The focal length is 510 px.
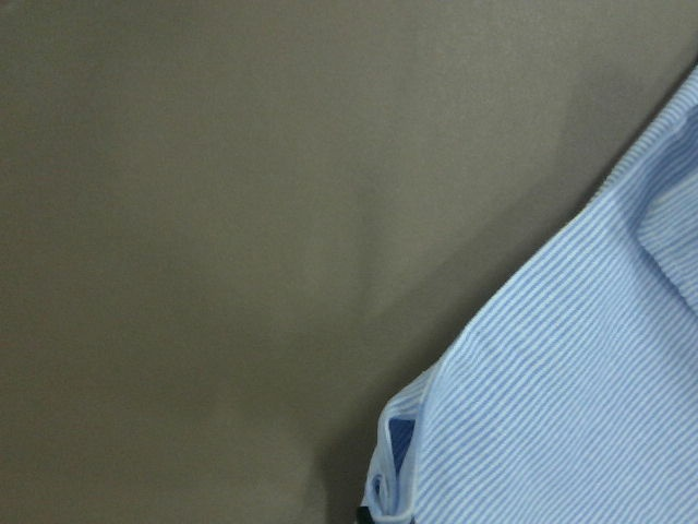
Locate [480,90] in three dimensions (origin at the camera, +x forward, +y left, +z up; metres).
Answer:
(0.185, -0.048, 0.064)

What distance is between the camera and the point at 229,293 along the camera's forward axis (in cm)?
16.8

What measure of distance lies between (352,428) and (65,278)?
0.343ft

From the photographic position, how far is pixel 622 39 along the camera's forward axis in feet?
0.651

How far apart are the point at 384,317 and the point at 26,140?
0.425 ft

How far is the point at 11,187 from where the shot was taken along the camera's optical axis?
0.522 feet

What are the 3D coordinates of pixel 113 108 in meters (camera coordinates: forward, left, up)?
(0.166, 0.077, 0.051)

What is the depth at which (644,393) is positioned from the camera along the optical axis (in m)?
0.186

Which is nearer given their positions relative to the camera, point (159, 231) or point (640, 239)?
point (159, 231)

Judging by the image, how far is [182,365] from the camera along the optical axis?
16.4cm

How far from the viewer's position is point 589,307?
0.181 meters

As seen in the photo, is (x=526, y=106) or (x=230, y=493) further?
(x=526, y=106)

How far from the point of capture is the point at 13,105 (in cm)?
16.1

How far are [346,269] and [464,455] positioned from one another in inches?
2.86

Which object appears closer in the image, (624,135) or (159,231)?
(159,231)

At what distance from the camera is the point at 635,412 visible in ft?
0.606

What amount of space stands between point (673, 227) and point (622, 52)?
0.072 meters

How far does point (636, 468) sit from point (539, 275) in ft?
0.262

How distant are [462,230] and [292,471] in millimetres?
102

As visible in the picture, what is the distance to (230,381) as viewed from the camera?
166 millimetres

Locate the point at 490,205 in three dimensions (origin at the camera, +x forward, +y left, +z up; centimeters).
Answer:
(18.6, -5.2, 2.2)
